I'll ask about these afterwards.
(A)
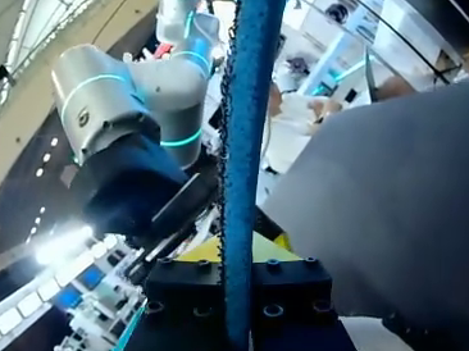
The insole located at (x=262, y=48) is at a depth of 4.3 cm.
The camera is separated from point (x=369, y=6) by 187.3 cm.
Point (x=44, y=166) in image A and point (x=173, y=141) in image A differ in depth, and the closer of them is point (x=173, y=141) in image A.
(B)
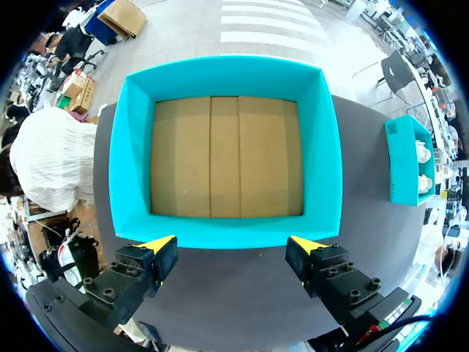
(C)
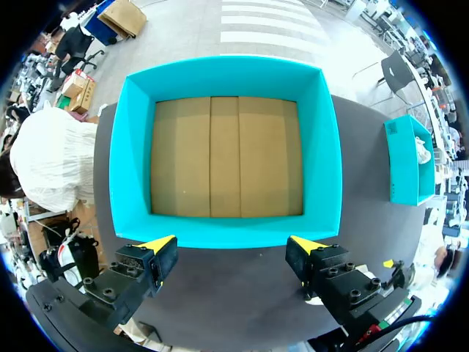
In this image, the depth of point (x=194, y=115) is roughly 33.0 cm.
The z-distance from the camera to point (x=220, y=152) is 33.3 cm.
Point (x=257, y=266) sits 34.0 cm from the camera.
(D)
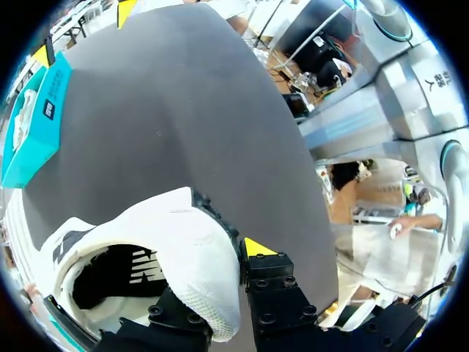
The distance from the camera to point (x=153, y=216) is 9.1 cm.
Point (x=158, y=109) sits 29.5 cm from the camera.
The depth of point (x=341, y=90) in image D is 47.4 cm.
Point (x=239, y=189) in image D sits 32.8 cm from the camera.
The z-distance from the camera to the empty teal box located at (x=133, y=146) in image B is 25.9 cm.
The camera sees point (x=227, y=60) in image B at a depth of 20.8 cm.
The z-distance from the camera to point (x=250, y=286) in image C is 34.0 cm.
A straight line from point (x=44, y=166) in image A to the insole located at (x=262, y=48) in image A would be 710.1 cm long.
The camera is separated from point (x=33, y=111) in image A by 453.0 cm.
